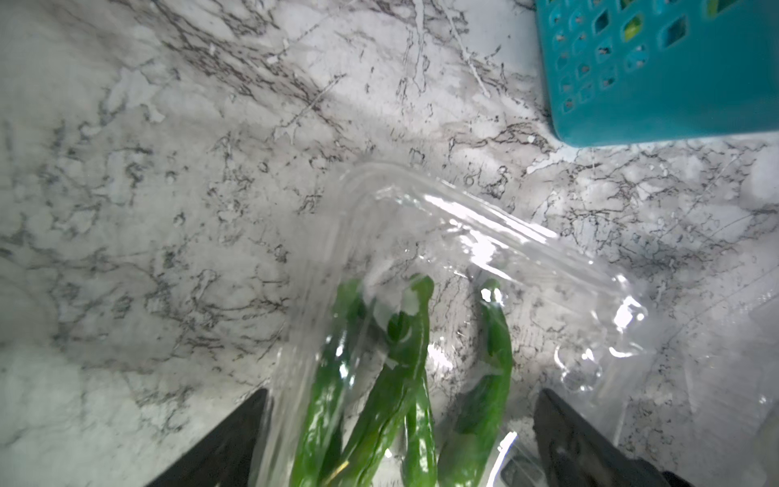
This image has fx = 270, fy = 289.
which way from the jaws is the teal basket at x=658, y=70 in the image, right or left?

right

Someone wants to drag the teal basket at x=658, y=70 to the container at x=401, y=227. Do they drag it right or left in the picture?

left

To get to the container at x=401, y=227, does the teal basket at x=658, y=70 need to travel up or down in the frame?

down

